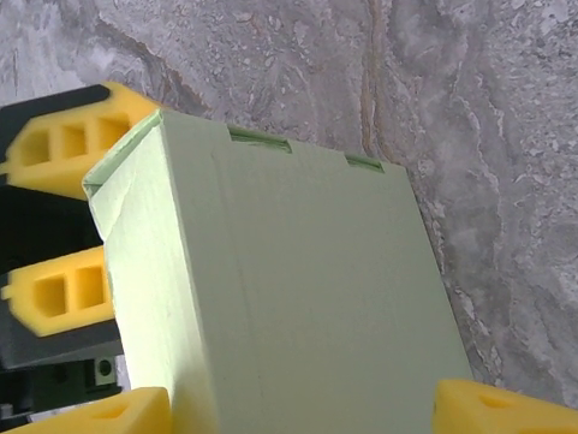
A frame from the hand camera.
How far into the scene is the box at pixel (296, 298), counting from the camera in m? Use a full sentence.
The image puts the box at pixel (296, 298) at a depth of 0.105 m.
Tell me the distance between the camera and point (417, 226). (Unit: m) Tell me briefly.
The distance between the lens and point (417, 226) is 0.158 m.
What depth would a depth sensor at the camera report for point (319, 311) in m? Tell me briefly.
Along the camera's viewing axis, point (319, 311) is 0.109 m out.
Find the difference in distance from the camera, point (454, 137) versus point (280, 278). (Unit: m) Use a full sentence.
With point (280, 278) set to zero depth, point (454, 137) sits at 0.053 m.
I'd like the distance from the camera to point (314, 381). (Unit: m) Tell me briefly.
The distance from the camera to point (314, 381) is 0.100 m.
